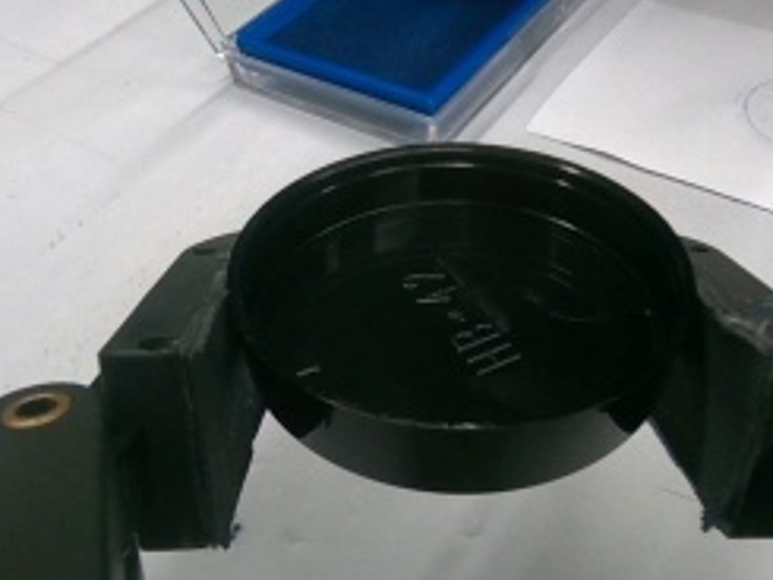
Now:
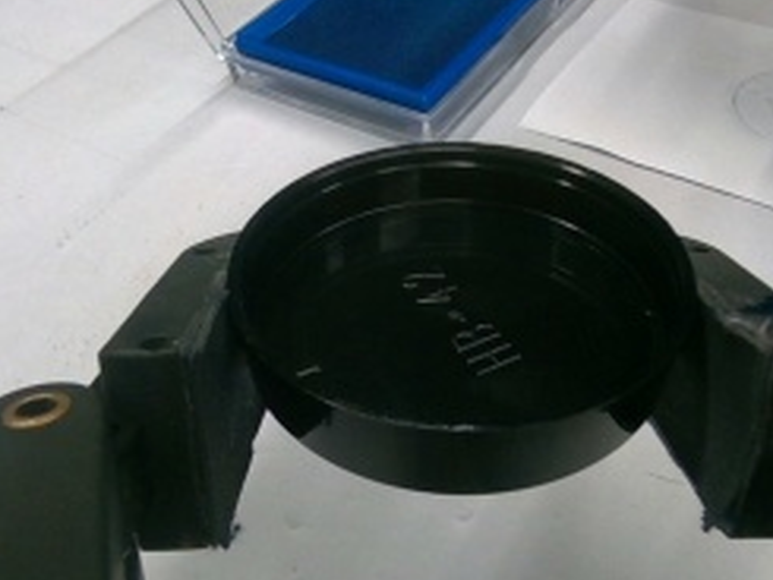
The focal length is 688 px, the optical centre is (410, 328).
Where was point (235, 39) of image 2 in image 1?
[235, 38]
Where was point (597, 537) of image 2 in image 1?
[609, 555]
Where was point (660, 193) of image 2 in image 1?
[667, 198]
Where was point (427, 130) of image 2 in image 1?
[433, 133]
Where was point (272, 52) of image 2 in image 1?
[274, 51]
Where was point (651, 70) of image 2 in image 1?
[660, 75]
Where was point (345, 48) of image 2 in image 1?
[348, 48]
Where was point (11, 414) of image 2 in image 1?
on the gripper
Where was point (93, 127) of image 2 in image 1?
[88, 125]
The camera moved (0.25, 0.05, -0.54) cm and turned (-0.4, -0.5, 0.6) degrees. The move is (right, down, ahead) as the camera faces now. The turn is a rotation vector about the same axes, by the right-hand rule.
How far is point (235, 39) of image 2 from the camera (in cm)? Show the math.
Match in image 1: (235, 38)
Lens distortion: small
Without the rotation = (235, 38) rotated by (0.4, 0.5, -0.6) degrees = (238, 35)
Disparity in y = 35 - 39 = -4 px, too small to triangulate
Depth: about 23.9 cm
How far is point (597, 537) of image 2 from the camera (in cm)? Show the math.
Match in image 1: (609, 555)
Lens distortion: small
Without the rotation = (609, 555) rotated by (0.4, 0.5, -0.6) degrees = (617, 548)
Disparity in x = 617 - 597 = 20 px
Pixels from centre = 617 - 410 = 207 px
Depth = (focal length * move right - pixels from centre * move ahead) / disparity = (688 * 0.25 - 207 * (-0.54)) / 20 = (172 - (-111.78)) / 20 = 283.78 / 20 = 14.2 cm
